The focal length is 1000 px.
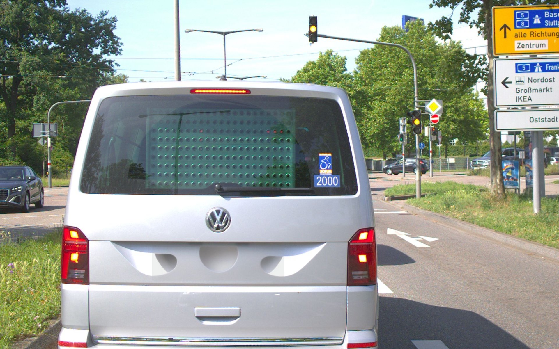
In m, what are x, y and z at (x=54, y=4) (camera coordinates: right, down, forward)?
(-17.73, -13.18, 79.42)

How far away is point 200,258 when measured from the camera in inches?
214

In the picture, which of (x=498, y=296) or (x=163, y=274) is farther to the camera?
(x=498, y=296)

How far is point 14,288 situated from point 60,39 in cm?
7133

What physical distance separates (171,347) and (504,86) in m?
19.2

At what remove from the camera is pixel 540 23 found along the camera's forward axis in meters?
23.2

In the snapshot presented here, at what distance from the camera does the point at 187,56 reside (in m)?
31.6

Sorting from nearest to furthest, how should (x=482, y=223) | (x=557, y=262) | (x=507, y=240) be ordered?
(x=557, y=262)
(x=507, y=240)
(x=482, y=223)

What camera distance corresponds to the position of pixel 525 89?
2330cm

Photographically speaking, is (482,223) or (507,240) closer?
(507,240)

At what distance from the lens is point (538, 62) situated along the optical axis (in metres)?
23.3

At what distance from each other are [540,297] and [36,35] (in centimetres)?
7097

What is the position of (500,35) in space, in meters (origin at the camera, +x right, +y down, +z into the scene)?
(5.99, -3.61, 26.75)

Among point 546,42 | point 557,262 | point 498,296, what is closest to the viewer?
point 498,296

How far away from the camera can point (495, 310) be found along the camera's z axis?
10148 millimetres

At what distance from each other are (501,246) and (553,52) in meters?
7.26

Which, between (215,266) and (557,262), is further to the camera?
(557,262)

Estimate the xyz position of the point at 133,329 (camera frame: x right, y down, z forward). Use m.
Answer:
(-0.77, 0.85, 5.36)

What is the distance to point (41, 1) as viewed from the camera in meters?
78.0

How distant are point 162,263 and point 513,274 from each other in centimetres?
885

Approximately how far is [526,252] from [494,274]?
3.60m

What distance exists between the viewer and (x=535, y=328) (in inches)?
357

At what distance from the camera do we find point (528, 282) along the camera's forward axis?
40.4ft
